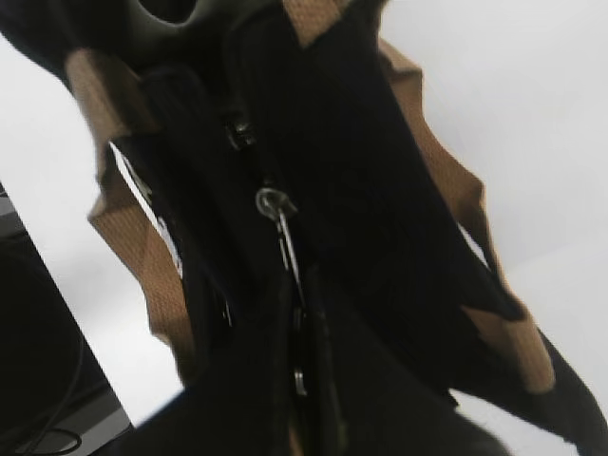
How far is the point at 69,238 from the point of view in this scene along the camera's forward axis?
346mm

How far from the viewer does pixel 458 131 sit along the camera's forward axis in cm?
35.2

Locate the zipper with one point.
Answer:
[241, 128]

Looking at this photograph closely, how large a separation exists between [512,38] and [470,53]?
0.112 ft

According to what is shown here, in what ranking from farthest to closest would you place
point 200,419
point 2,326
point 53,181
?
point 2,326 > point 53,181 > point 200,419

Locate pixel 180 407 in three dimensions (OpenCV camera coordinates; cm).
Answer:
(-1.7, 2.7, 6.5)

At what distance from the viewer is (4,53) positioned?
34.6 cm

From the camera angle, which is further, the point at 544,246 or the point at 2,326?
the point at 2,326

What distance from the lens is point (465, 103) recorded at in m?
0.353

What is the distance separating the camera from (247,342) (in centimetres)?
8.4

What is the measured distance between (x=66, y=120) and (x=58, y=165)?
0.112 feet

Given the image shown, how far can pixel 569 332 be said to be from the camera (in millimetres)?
356

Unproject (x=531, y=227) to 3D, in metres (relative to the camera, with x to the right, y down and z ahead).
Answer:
(0.171, 0.013, 0.356)

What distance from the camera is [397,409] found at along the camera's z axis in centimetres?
6.4

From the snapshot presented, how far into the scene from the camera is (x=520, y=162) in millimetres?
356

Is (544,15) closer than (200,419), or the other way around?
(200,419)

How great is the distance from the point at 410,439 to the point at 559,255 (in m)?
0.349

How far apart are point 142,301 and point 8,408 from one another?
420 millimetres
